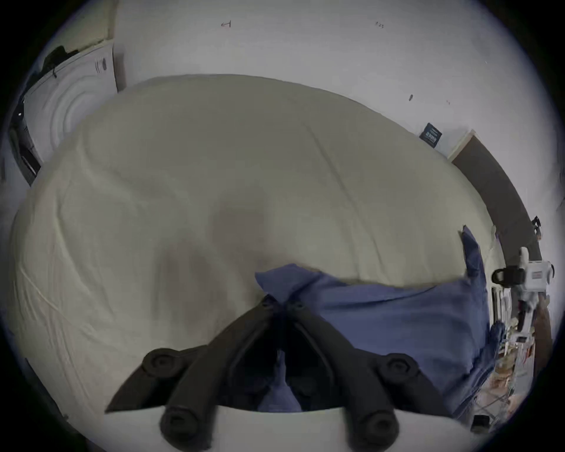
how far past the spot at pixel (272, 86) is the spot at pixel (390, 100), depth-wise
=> 14.9 cm.
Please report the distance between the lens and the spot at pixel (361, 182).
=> 22.7 cm.
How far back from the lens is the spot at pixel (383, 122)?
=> 53.8 cm.
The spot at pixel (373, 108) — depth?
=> 65.8 cm.
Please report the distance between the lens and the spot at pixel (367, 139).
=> 33.3 cm.
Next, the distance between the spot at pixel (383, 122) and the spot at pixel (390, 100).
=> 27.5 cm.
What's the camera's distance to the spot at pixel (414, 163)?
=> 36.5 cm.
